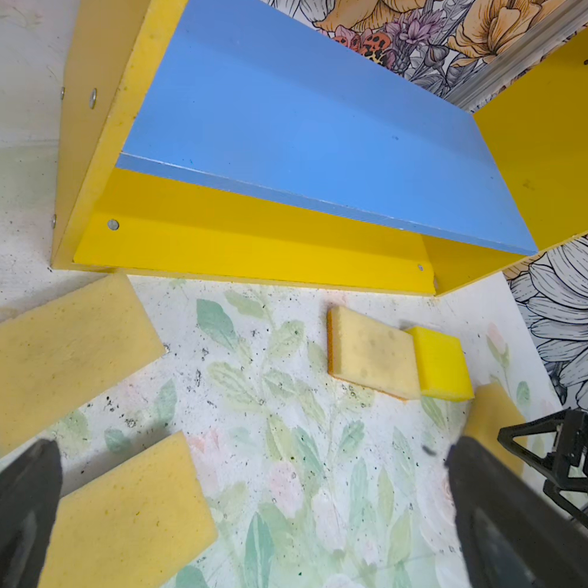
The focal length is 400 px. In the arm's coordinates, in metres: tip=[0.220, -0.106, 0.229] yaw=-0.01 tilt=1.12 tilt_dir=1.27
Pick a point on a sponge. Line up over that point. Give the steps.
Sponge: pixel (442, 366)
Going straight down, the gripper lands at: (77, 496)
Gap right in the picture ≈ 0.384 m
Gap up in the picture ≈ 0.126 m
Picture right, in the arm's axes = (cos(yaw), sin(yaw)) = (cos(-0.01), sin(-0.01)) = (1.000, -0.010)
Picture up, in the arm's axes = (-sin(yaw), cos(yaw)) = (0.010, 1.000)
Move = gap right × picture right + gap up × picture up = 0.384 × (1.000, -0.010) + 0.126 × (0.010, 1.000) = (0.385, 0.122) m
Target = tip + move = (0.220, -0.106) + (0.385, 0.122) = (0.605, 0.016) m
Distance to move = √(0.385² + 0.122²) = 0.404 m
Already lined up (within 0.02 m)? 0.404 ≥ 0.02, so no
